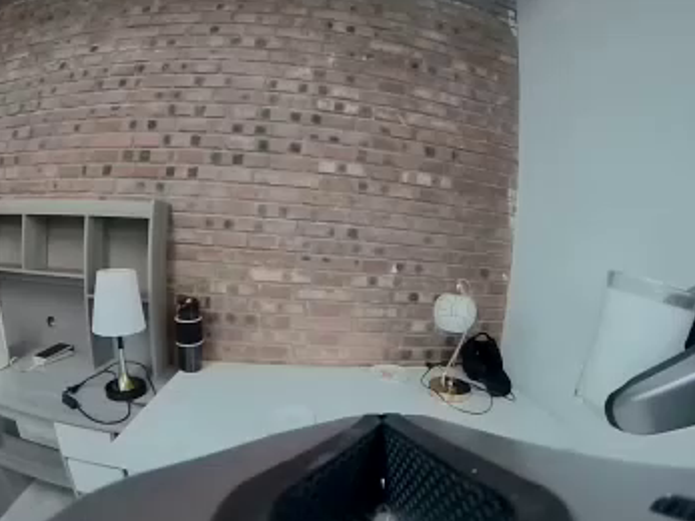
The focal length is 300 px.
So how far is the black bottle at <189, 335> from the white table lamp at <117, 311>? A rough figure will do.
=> It comes to 26cm.
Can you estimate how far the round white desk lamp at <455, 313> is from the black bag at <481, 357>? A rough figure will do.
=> About 34cm.
